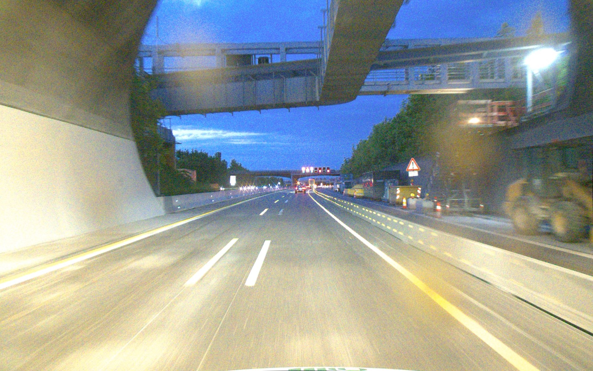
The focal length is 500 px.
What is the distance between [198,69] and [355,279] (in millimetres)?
22502

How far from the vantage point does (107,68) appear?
13.8 meters

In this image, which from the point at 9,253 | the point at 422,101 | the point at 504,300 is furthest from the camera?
the point at 422,101

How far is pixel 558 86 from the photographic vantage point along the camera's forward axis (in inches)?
757

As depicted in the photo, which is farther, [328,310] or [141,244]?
[141,244]

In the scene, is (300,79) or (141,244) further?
(300,79)

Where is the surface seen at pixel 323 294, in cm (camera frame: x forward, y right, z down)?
(701, 31, 150)

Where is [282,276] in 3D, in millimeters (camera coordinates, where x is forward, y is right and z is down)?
(8300, -311, 1495)

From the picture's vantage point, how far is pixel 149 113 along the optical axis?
19.7 m

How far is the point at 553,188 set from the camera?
14842mm

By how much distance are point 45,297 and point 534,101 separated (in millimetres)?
24099

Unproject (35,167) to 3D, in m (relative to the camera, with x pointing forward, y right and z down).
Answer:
(12.19, -6.50, -0.35)

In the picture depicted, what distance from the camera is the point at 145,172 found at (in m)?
21.4

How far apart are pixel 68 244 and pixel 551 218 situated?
12944 mm

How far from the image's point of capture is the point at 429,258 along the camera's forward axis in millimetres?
10416

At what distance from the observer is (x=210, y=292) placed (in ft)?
23.1

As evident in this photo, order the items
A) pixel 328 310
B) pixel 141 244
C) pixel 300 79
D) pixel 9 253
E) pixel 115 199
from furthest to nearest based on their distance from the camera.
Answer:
pixel 300 79 → pixel 115 199 → pixel 141 244 → pixel 9 253 → pixel 328 310

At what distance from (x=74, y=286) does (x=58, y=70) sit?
20.9 feet

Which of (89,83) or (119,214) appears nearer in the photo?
(89,83)

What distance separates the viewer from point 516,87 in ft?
89.3

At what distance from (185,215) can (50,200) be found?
10.4 m

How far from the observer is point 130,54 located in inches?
572

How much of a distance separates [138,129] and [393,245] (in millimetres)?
11453
